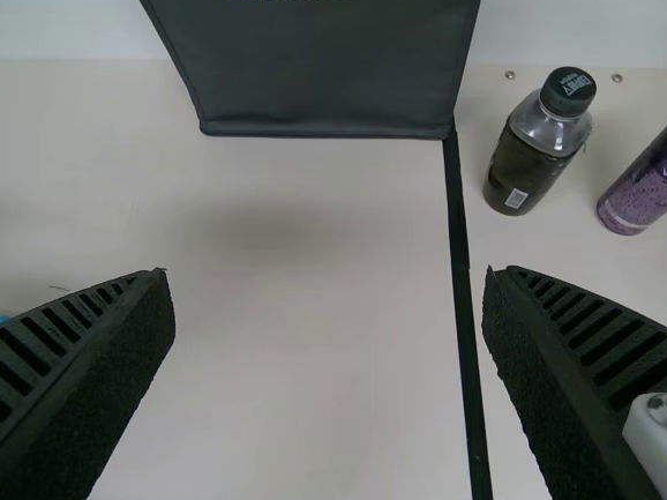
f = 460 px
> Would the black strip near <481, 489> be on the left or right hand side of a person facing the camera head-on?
left
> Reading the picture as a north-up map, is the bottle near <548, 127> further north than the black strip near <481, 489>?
yes
